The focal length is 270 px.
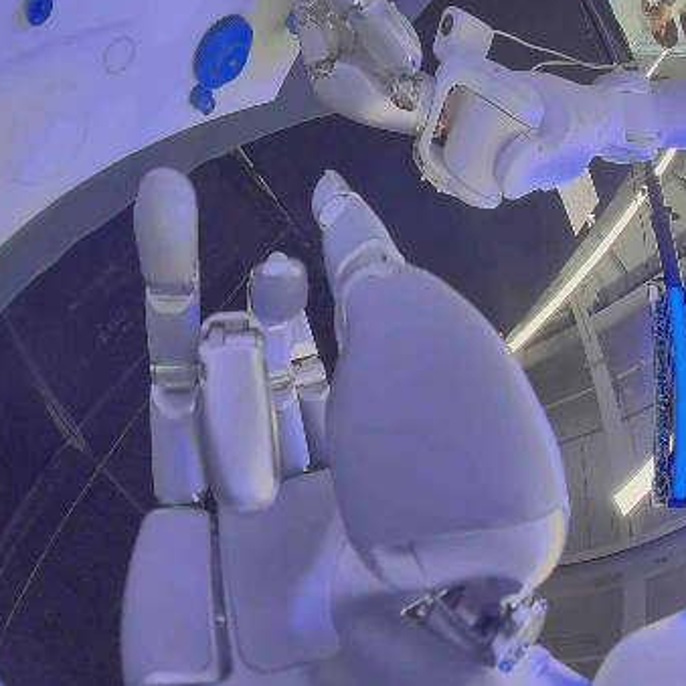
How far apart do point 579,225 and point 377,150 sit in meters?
0.972

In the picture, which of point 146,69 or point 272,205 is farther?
point 272,205

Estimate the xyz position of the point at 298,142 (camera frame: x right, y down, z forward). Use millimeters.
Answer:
(-176, -599, 908)

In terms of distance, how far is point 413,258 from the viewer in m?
1.039

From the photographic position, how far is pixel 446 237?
1.000 m

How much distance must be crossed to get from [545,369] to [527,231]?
2.497 metres

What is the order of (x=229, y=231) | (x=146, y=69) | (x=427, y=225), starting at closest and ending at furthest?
(x=146, y=69), (x=229, y=231), (x=427, y=225)

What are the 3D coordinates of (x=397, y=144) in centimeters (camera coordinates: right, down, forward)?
(19.7, -58.1, 87.8)

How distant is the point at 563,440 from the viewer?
2305mm

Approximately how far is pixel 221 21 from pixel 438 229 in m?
0.981

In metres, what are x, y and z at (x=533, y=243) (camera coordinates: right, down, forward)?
(0.821, -0.326, 0.967)

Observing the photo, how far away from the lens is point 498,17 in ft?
1.446

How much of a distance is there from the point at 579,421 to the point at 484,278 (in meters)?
2.411

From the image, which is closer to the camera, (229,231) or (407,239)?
(229,231)

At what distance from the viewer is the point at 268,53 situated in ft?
0.770

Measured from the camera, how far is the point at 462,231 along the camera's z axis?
98.5 cm

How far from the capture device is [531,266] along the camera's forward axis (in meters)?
1.004

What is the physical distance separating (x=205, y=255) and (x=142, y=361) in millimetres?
307

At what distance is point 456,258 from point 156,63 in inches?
42.65

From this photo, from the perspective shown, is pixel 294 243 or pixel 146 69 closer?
pixel 146 69

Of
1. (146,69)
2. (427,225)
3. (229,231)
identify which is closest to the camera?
(146,69)

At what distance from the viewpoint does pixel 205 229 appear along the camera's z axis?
753 mm

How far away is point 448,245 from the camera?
101.1 cm
